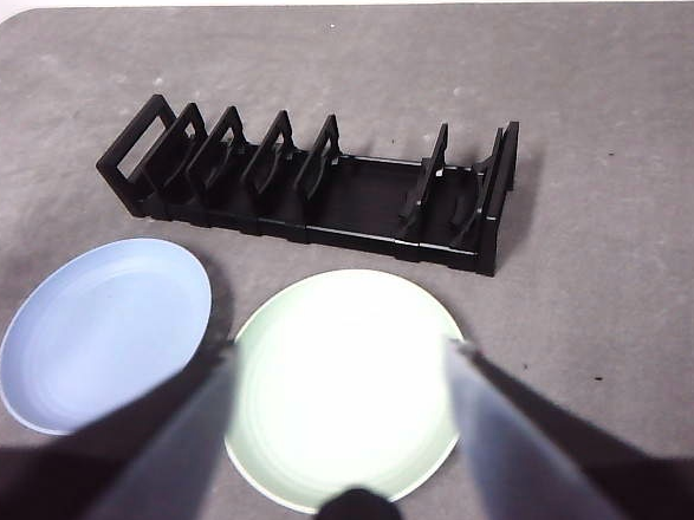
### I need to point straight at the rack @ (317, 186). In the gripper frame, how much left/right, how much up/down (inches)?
left: 1.3, down: 2.5

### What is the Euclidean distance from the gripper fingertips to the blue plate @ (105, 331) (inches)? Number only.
17.4

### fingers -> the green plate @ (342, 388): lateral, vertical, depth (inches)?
left: 0.3, down: 7.5, forward: 9.7

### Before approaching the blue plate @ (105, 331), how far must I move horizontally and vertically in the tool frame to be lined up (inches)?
left: 9.1, down: 7.3

